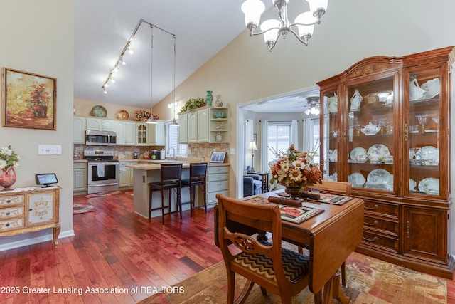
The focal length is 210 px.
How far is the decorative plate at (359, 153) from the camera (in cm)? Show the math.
Opposite edges: (349, 155), (367, 155)
Actual span ≈ 21.5 cm
Span in the image = 367 − 349 = 18 px
Distance from the camera = focal length × actual span ÷ span in the image = 210 × 21.5 ÷ 18 = 250.8 cm
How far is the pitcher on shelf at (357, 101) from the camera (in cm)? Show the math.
Opposite edges: (358, 89), (350, 111)
Actual span ≈ 27.4 cm
Span in the image = √((358 − 350)² + (111 − 89)²) = 23 px
Distance from the camera = focal length × actual span ÷ span in the image = 210 × 27.4 ÷ 23 = 250.2 cm
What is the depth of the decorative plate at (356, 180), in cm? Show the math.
Opposite edges: (347, 179), (365, 179)
Actual span ≈ 21.5 cm
Span in the image = 365 − 347 = 18 px
Distance from the camera = focal length × actual span ÷ span in the image = 210 × 21.5 ÷ 18 = 250.8 cm
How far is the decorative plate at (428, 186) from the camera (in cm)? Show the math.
Opposite edges: (418, 186), (439, 186)
Actual span ≈ 20.6 cm
Span in the image = 439 − 418 = 21 px
Distance from the camera = focal length × actual span ÷ span in the image = 210 × 20.6 ÷ 21 = 206.0 cm
